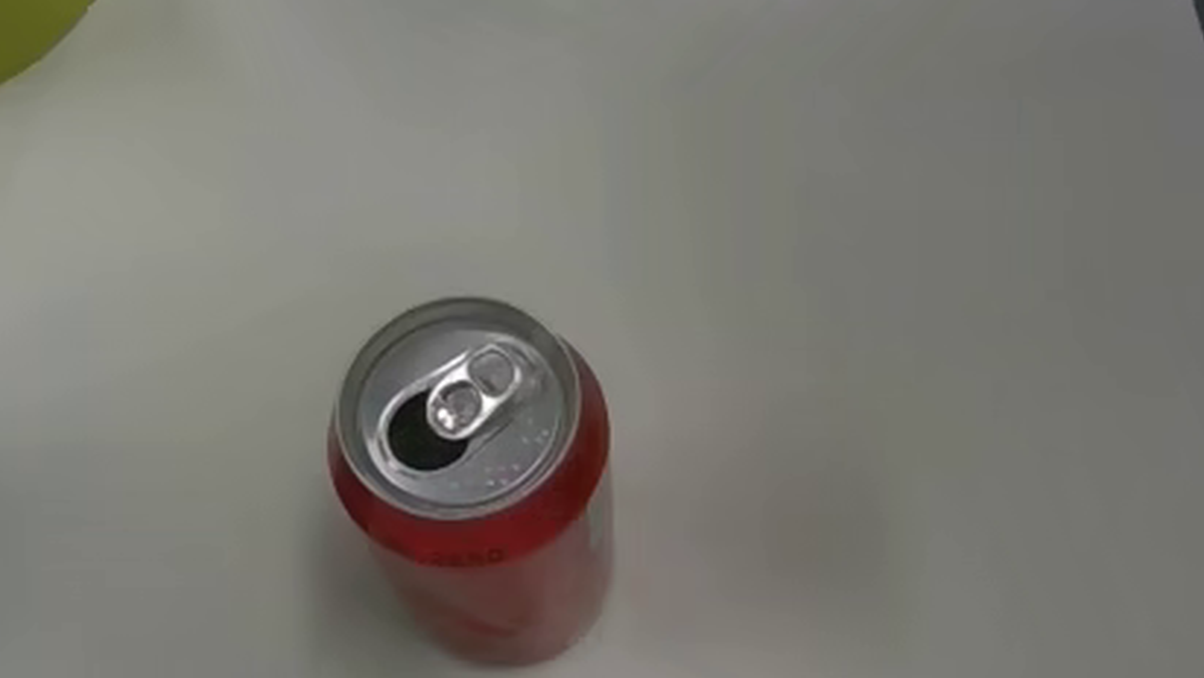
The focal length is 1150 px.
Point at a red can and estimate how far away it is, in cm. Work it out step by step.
Location: (480, 463)
Edges: (334, 480), (606, 480)
Span in the image = 606 − 334 = 272 px
Real span ≈ 6.2 cm
Depth = focal length × real span / span in the image = 1150 × 6.2 / 272 = 26.2 cm
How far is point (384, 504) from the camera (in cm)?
25.3
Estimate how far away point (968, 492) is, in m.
0.372
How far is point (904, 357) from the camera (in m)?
0.392
